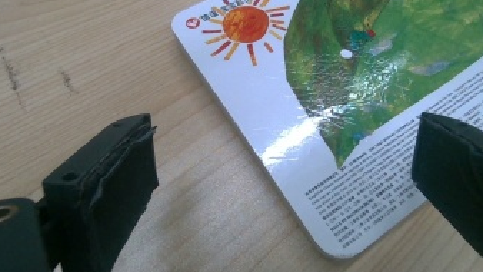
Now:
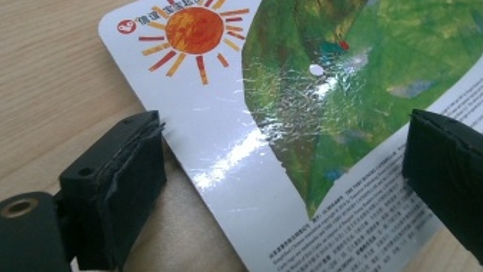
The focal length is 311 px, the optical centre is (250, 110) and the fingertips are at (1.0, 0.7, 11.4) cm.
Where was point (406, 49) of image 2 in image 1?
[428, 34]
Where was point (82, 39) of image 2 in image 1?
[161, 37]
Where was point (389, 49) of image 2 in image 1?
[411, 35]
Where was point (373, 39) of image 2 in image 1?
[398, 27]
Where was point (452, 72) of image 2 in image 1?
[471, 53]
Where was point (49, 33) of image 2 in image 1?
[137, 34]
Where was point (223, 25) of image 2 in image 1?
[268, 19]
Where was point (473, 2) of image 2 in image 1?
out of view
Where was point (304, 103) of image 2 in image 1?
[336, 80]
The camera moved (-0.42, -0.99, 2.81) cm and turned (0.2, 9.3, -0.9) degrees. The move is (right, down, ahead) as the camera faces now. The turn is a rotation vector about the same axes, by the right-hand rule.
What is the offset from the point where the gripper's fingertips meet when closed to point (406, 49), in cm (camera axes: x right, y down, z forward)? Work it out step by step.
In image 1: (428, 34)
Lens distortion: small
With the camera's turn undone = (428, 34) rotated by (-0.2, -9.3, 0.9) degrees = (367, 43)
Shift in x = 367 - 406 = -39 px
Pixels from centre = 367 - 250 = 117 px
Depth = (focal length * move right - pixels from centre * move ahead) / shift = (311 * (-0.42) - 117 * 2.81) / (-39) = (-130.62 - 328.77) / (-39) = -459.39 / (-39) = 11.8 cm
Right of the camera = (x - centre x) * depth / focal length = (406 - 250) * 11.8 / 311 = 5.9 cm
Down from the camera = (y - centre y) * depth / focal length = (49 - 110) * 11.8 / 311 = -2.3 cm
From the fingertips = (right, down, depth) - fingertips = (5.9, -2.3, 11.8) - (1.0, 0.7, 11.4) = (4.9, -3.0, 0.4) cm
Would the fingertips close on that exact spot? no
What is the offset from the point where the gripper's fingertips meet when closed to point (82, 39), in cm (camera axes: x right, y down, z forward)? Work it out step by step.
In image 1: (161, 37)
Lens distortion: small, but the point shifts too little to triangulate reliably
Depth by eye ≈ 12.3 cm
Right of the camera = (x - centre x) * depth / focal length = (82 - 250) * 12.3 / 311 = -6.6 cm
Down from the camera = (y - centre y) * depth / focal length = (39 - 110) * 12.3 / 311 = -2.8 cm
From the fingertips = (right, down, depth) - fingertips = (-6.6, -2.8, 12.3) - (1.0, 0.7, 11.4) = (-7.6, -3.5, 0.9) cm
Would the fingertips close on that exact spot? no
